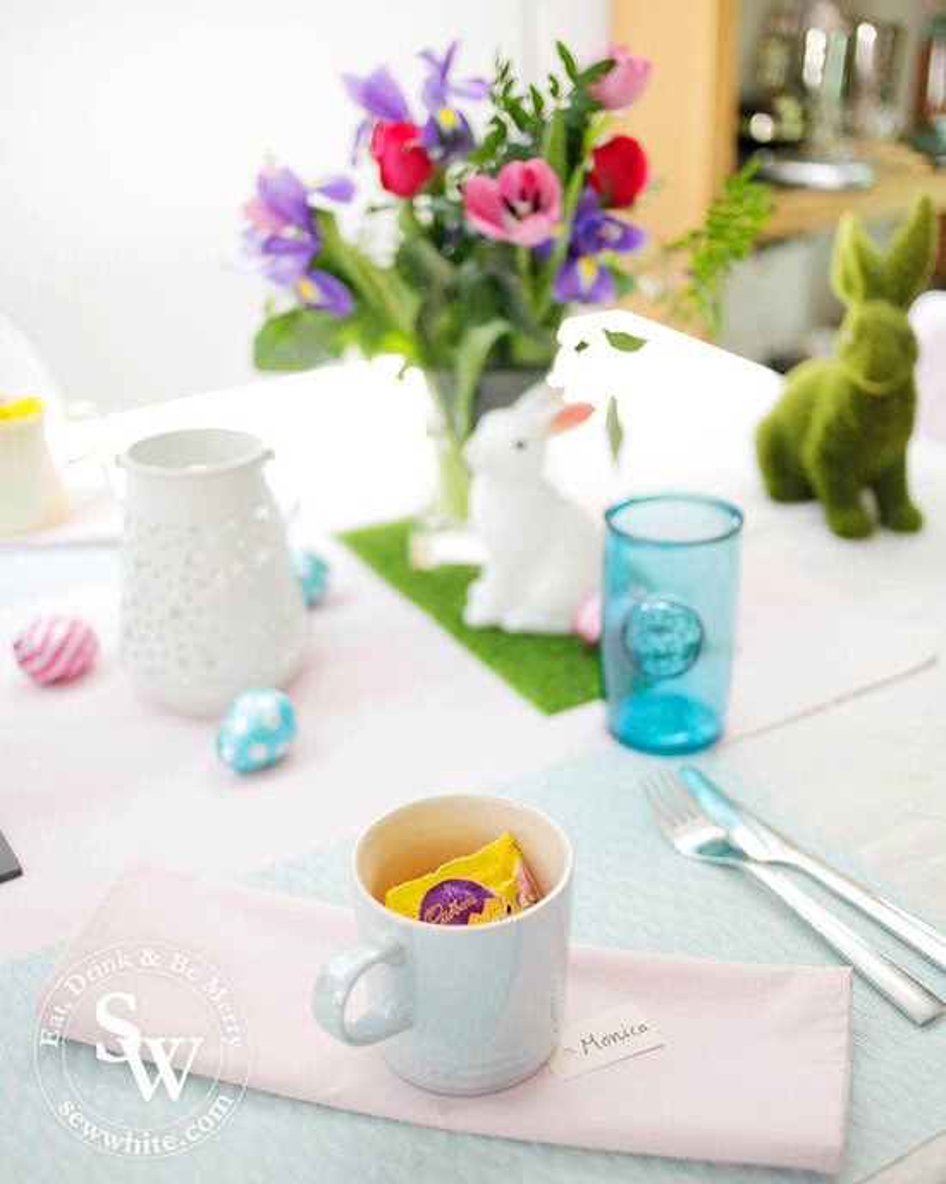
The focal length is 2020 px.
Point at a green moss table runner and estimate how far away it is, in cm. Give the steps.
Position in the image: (494, 647)
Endpoints: (350, 530), (590, 699)
Span in the image = sqrt((590 - 350)^2 + (699 - 530)^2) = 294 px
Actual span ≈ 17.6 cm
Depth = focal length * actual span / span in the image = 2020 * 17.6 / 294 = 120.9 cm
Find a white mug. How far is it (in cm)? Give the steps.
Position in the image: (454, 966)
Endpoints: (441, 1090), (468, 794)
Span in the image = sqrt((468 - 441)^2 + (1090 - 794)^2) = 297 px
Actual span ≈ 12.7 cm
Depth = focal length * actual span / span in the image = 2020 * 12.7 / 297 = 86.4 cm
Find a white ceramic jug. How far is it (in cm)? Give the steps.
Position in the image: (207, 573)
Endpoints: (193, 429), (217, 711)
Span in the image = sqrt((217 - 193)^2 + (711 - 429)^2) = 283 px
Actual span ≈ 15.7 cm
Depth = focal length * actual span / span in the image = 2020 * 15.7 / 283 = 112.1 cm
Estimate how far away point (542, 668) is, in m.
1.181
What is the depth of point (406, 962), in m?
0.856
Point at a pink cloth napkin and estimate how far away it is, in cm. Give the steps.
Position in the image: (645, 1100)
Endpoints: (67, 949), (845, 1093)
Span in the image = sqrt((845 - 67)^2 + (1093 - 949)^2) = 791 px
Actual span ≈ 35.0 cm
Depth = focal length * actual span / span in the image = 2020 * 35.0 / 791 = 89.4 cm
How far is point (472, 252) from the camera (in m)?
1.230
